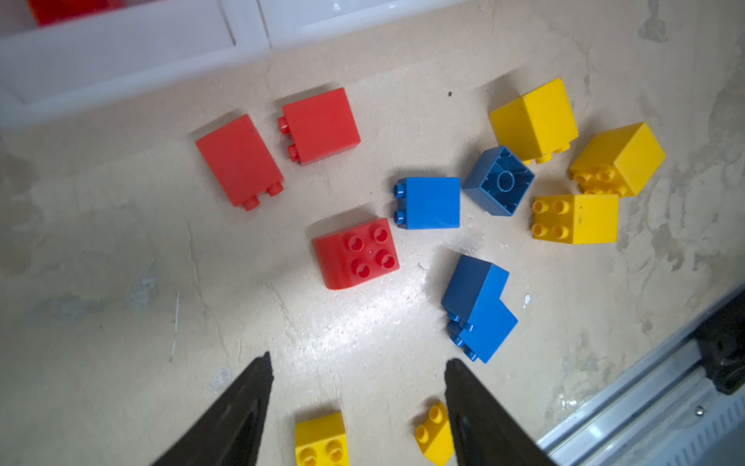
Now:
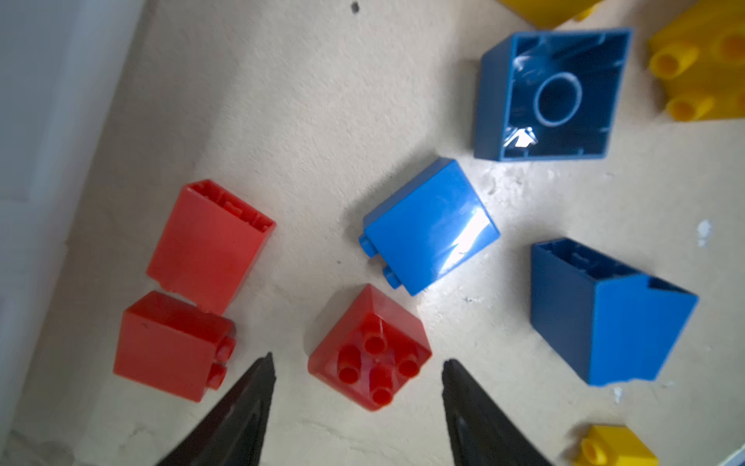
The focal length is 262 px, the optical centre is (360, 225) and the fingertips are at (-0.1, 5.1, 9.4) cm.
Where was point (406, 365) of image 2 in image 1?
[385, 262]
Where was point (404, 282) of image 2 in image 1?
[408, 219]
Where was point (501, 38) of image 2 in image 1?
[496, 146]
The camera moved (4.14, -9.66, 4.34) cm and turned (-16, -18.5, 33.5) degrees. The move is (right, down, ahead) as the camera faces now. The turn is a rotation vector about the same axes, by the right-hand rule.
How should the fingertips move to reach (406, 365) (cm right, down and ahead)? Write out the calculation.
Same point in image 1: (385, 262)
Lens distortion: small
Corrected for the turn = (385, 262) rotated by (16, 18.5, -33.5) degrees = (469, 144)
Parallax in y = 144 - 365 = -221 px
Pixels from centre = 144 - 225 = -81 px
Depth = (focal length × move down - pixels from centre × move ahead) / parallax = (262 × (-9.66) - (-81) × 4.34) / (-221) = (-2530.92 - (-351.54)) / (-221) = -2179.38 / (-221) = 9.9 cm
Right of the camera ≈ 1.7 cm
Down from the camera ≈ 4.9 cm
From the fingertips = (right, down, depth) - fingertips = (1.7, 4.9, 9.9) - (-0.1, 5.1, 9.4) = (1.8, -0.2, 0.5) cm
Would closing now pinch that exact spot? yes
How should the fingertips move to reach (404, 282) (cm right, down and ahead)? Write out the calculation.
Same point in image 1: (408, 219)
Lens distortion: small
Corrected for the turn = (408, 219) rotated by (16, 18.5, -33.5) degrees = (469, 83)
Parallax in y = 83 - 282 = -199 px
Pixels from centre = 83 - 225 = -142 px
Depth = (focal length × move down - pixels from centre × move ahead) / parallax = (262 × (-9.66) - (-142) × 4.34) / (-199) = (-2530.92 - (-616.28)) / (-199) = -1914.64 / (-199) = 9.6 cm
Right of the camera = (x - centre x) × depth / focal length = (404 - 360) × 9.6 / 262 = 1.6 cm
Down from the camera = (y - centre y) × depth / focal length = (282 - 225) × 9.6 / 262 = 2.1 cm
From the fingertips = (right, down, depth) - fingertips = (1.6, 2.1, 9.6) - (-0.1, 5.1, 9.4) = (1.7, -3.0, 0.2) cm
Would closing now pinch that exact spot? no
